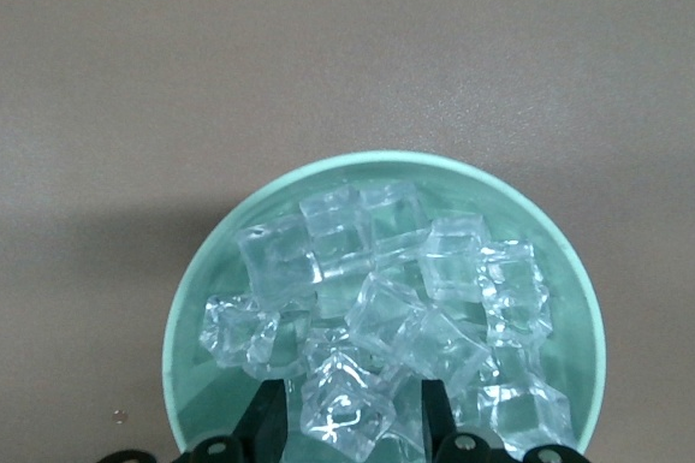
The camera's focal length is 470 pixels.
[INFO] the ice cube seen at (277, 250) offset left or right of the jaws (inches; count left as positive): 0.9
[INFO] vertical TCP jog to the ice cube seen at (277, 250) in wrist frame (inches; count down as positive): -2.2
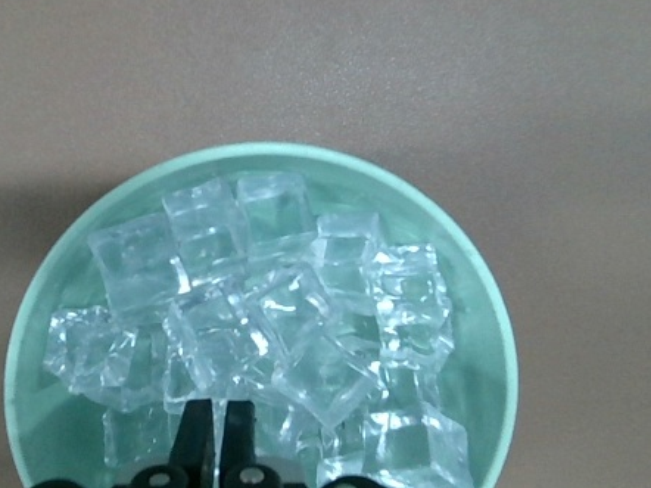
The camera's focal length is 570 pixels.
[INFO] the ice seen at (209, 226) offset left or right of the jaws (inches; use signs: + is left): 0.1
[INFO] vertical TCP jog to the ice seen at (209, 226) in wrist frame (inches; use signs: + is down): -2.3
